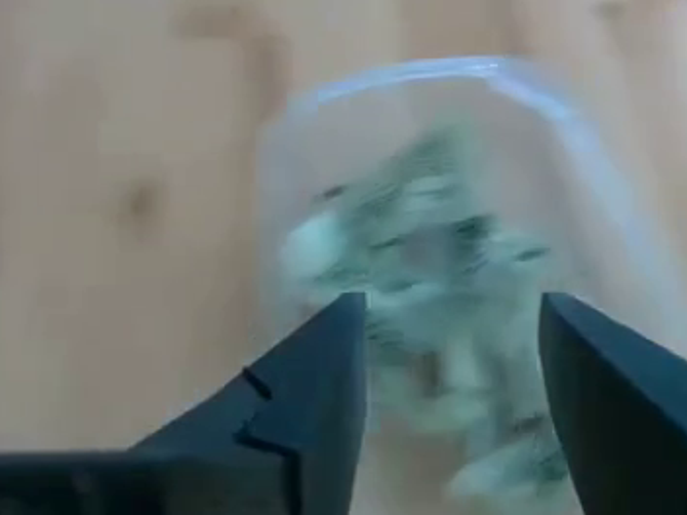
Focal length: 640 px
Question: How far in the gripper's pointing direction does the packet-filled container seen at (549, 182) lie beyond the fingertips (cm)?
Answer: 12.3 cm.

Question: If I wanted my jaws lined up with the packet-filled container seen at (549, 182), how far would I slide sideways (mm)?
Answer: 40 mm right.

